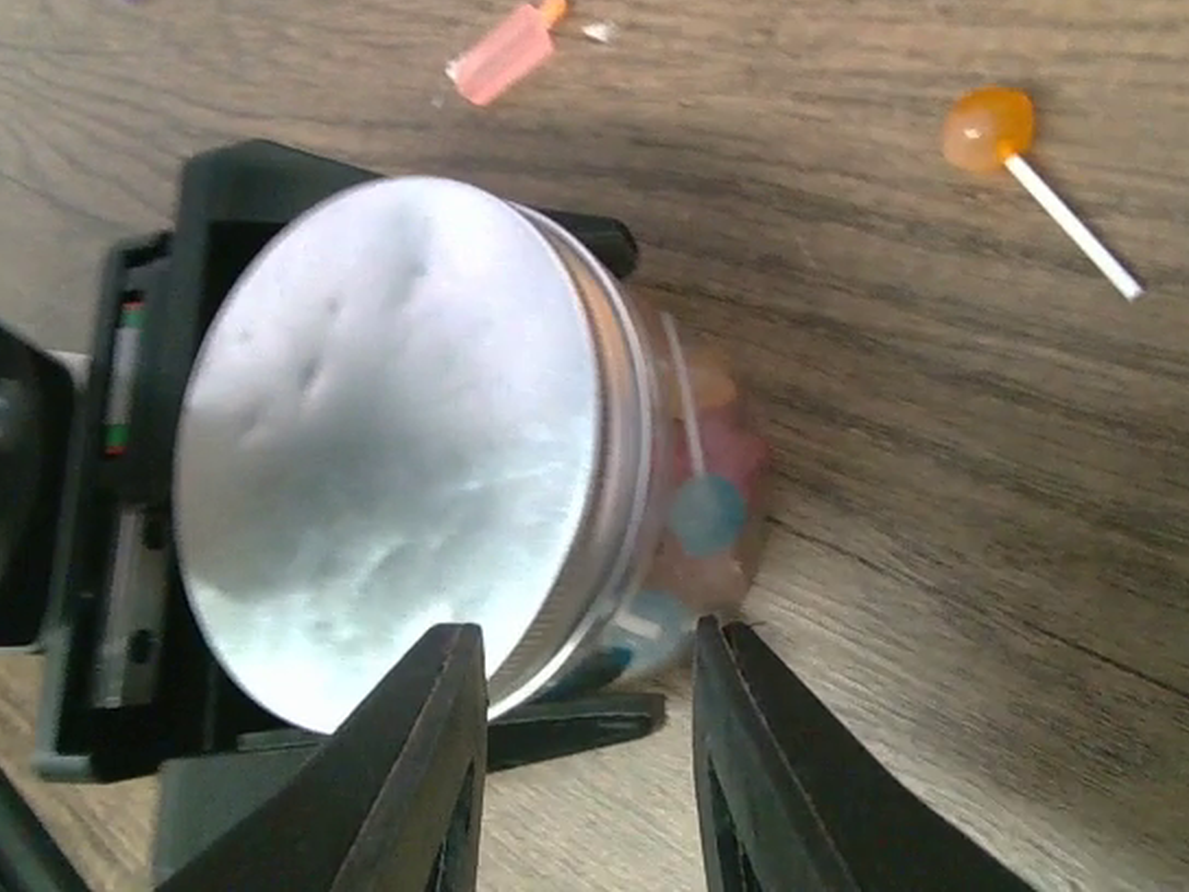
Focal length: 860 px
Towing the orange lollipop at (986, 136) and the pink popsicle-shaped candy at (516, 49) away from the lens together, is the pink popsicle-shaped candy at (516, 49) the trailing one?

no

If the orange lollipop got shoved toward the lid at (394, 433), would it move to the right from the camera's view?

no

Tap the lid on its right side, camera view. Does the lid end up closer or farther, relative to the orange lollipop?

farther

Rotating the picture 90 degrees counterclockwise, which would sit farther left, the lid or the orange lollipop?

the orange lollipop

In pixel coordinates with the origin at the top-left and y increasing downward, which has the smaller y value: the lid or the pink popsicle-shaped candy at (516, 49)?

the pink popsicle-shaped candy

